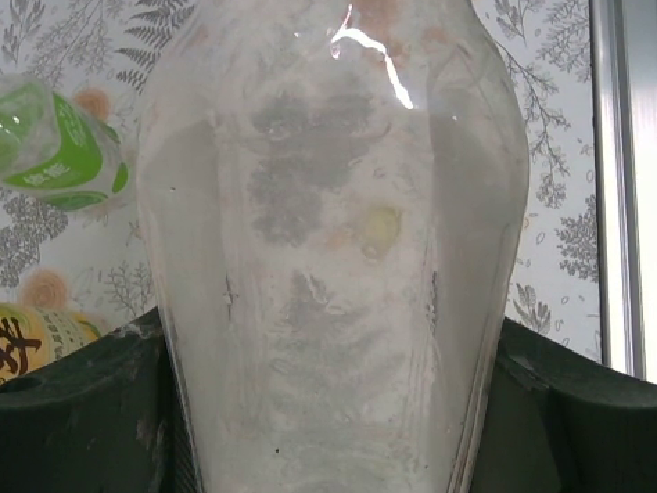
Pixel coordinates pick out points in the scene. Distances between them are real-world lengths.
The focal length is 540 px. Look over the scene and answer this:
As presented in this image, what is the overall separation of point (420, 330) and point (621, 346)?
0.961ft

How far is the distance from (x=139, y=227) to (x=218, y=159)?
0.344 meters

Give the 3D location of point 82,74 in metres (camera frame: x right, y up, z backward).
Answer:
(-0.199, 0.140, -0.428)

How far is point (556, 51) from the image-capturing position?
35.9cm

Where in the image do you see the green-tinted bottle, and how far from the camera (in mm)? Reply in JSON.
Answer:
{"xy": [32, 140], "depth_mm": 294}

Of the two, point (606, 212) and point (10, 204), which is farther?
point (10, 204)

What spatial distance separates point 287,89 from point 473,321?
0.141ft

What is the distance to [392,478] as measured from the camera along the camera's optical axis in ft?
0.296

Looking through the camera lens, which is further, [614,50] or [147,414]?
[614,50]

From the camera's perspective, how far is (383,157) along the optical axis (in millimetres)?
70

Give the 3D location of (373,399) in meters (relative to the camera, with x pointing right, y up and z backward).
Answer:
(0.007, -0.023, -0.083)

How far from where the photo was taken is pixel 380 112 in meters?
0.069

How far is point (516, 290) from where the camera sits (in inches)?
13.28

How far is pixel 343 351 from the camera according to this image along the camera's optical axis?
3.14 inches

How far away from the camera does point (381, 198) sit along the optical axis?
2.81 inches

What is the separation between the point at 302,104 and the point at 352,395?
0.142 ft

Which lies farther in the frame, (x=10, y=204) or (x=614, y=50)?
(x=10, y=204)

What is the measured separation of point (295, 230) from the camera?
73 millimetres
